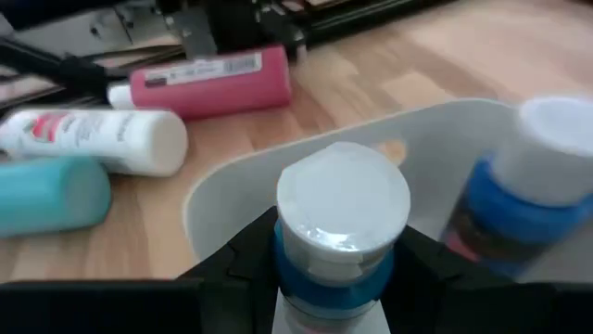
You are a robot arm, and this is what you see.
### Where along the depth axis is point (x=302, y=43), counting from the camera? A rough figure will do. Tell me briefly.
Depth: 320mm.

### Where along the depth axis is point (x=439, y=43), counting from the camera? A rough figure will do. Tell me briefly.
Depth: 321mm.

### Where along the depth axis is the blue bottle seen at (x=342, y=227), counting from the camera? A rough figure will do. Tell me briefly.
Depth: 64mm.

